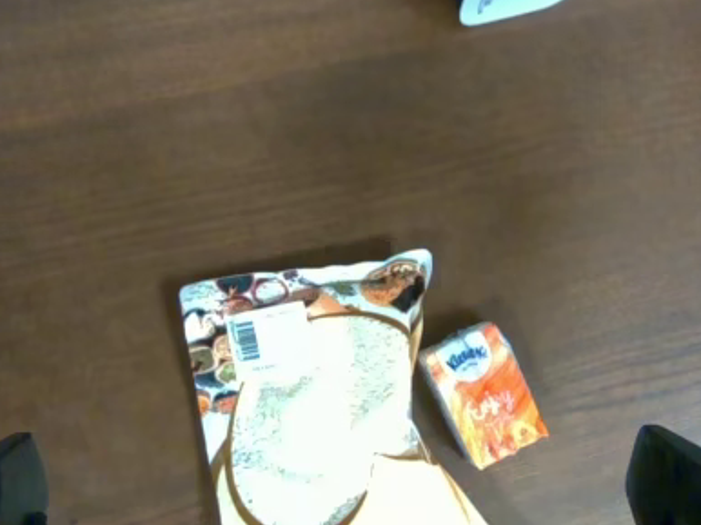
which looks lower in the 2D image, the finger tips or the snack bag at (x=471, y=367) the finger tips
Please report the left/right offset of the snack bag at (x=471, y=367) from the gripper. 7.8 cm right
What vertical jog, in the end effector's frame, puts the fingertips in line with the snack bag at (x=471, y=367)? 14.2 cm down
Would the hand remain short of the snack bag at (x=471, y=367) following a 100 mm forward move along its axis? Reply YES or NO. YES
